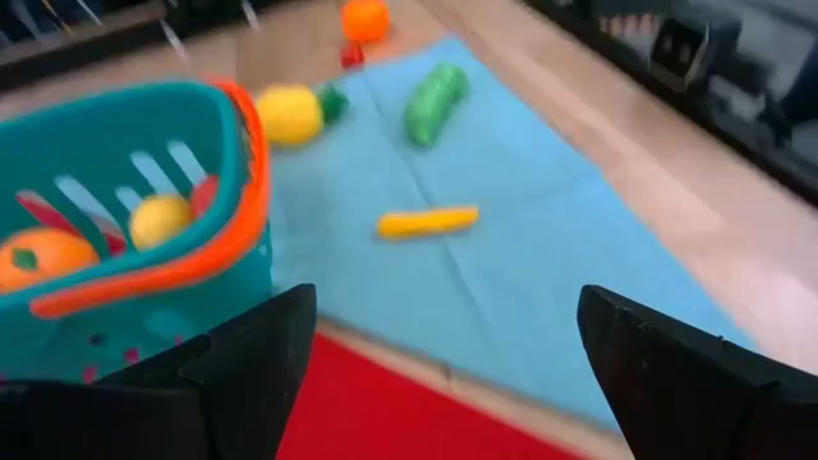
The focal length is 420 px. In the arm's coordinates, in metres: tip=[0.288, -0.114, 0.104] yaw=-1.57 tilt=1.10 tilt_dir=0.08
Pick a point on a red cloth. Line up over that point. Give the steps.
Red cloth: at (367, 415)
Where the gripper would land: (476, 433)
Error right in the image ≈ -0.052 m
Error up in the image ≈ 0.011 m
Image right, in the arm's axes = (cos(yaw), sin(yaw)) = (cos(-1.57), sin(-1.57)) = (0.001, -1.000)
Image up, in the arm's axes = (-sin(yaw), cos(yaw)) = (1.000, 0.001)
Move = error right * image right + error up * image up = -0.052 * (0.001, -1.000) + 0.011 * (1.000, 0.001) = (0.011, 0.052) m
New position = tip + move = (0.288, -0.114) + (0.011, 0.052) = (0.299, -0.062) m
Distance to move = sqrt(0.011^2 + 0.052^2) = 0.053 m
Lined up before the move (within 0.02 m)? 0.053 >= 0.02, so no
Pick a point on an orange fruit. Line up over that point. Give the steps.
Orange fruit: at (359, 18)
Where the gripper would land: (476, 433)
Error right in the image ≈ -0.078 m
Error up in the image ≈ 0.408 m
Image right, in the arm's axes = (cos(yaw), sin(yaw)) = (cos(-1.57), sin(-1.57)) = (0.001, -1.000)
Image up, in the arm's axes = (-sin(yaw), cos(yaw)) = (1.000, 0.001)
Move = error right * image right + error up * image up = -0.078 * (0.001, -1.000) + 0.408 * (1.000, 0.001) = (0.408, 0.078) m
New position = tip + move = (0.288, -0.114) + (0.408, 0.078) = (0.696, -0.036) m
Distance to move = sqrt(0.408^2 + 0.078^2) = 0.415 m
Lined up before the move (within 0.02 m)? 0.415 >= 0.02, so no
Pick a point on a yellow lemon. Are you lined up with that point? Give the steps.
Yellow lemon: at (162, 215)
Where the gripper would land: (476, 433)
Error right in the image ≈ -0.190 m
Error up in the image ≈ 0.134 m
Image right, in the arm's axes = (cos(yaw), sin(yaw)) = (cos(-1.57), sin(-1.57)) = (0.001, -1.000)
Image up, in the arm's axes = (-sin(yaw), cos(yaw)) = (1.000, 0.001)
Move = error right * image right + error up * image up = -0.190 * (0.001, -1.000) + 0.134 * (1.000, 0.001) = (0.134, 0.190) m
New position = tip + move = (0.288, -0.114) + (0.134, 0.190) = (0.422, 0.076) m
Distance to move = sqrt(0.134^2 + 0.190^2) = 0.232 m
Lined up (within 0.02 m)? 0.232 >= 0.02, so no
